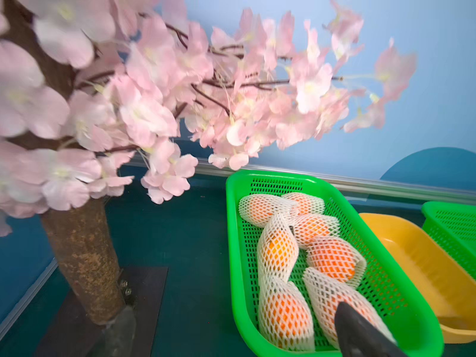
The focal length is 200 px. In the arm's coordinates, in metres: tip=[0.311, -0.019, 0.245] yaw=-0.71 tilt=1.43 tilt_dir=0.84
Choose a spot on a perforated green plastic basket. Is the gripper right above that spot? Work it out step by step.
Perforated green plastic basket: at (403, 309)
Spot straight below the gripper: below the image
Offset right in the image ≈ 0.256 m
Offset up in the image ≈ 0.087 m
Image right, in the arm's axes = (cos(yaw), sin(yaw)) = (cos(-0.71), sin(-0.71)) = (0.758, -0.652)
Image up, in the arm's axes = (-sin(yaw), cos(yaw)) = (0.652, 0.758)
Move = offset right × image right + offset up × image up = 0.256 × (0.758, -0.652) + 0.087 × (0.652, 0.758) = (0.251, -0.101) m
Goal = tip + move = (0.311, -0.019) + (0.251, -0.101) = (0.562, -0.120) m
Length of the move = √(0.251² + (-0.101)²) = 0.271 m
Lined up (within 0.02 m)? 0.271 ≥ 0.02, so no
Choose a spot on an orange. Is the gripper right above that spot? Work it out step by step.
Orange: at (332, 258)
Spot straight below the gripper: below the image
Offset right in the image ≈ 0.187 m
Offset up in the image ≈ 0.163 m
Image right, in the arm's axes = (cos(yaw), sin(yaw)) = (cos(-0.71), sin(-0.71)) = (0.758, -0.652)
Image up, in the arm's axes = (-sin(yaw), cos(yaw)) = (0.652, 0.758)
Move = offset right × image right + offset up × image up = 0.187 × (0.758, -0.652) + 0.163 × (0.652, 0.758) = (0.248, 0.002) m
Goal = tip + move = (0.311, -0.019) + (0.248, 0.002) = (0.559, -0.017) m
Length of the move = √(0.248² + 0.002²) = 0.248 m
Lined up (within 0.02 m)? 0.248 ≥ 0.02, so no
